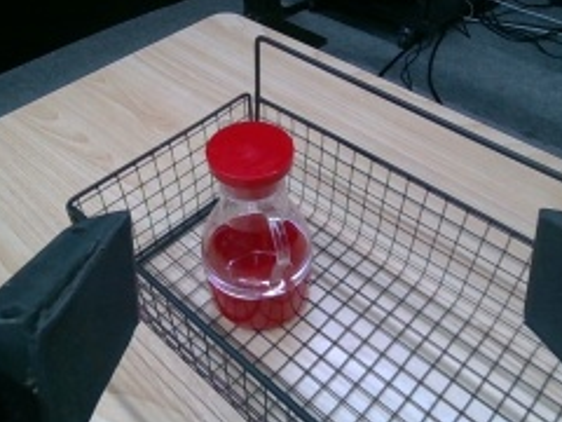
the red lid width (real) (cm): 4.0
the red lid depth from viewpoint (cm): 24.6
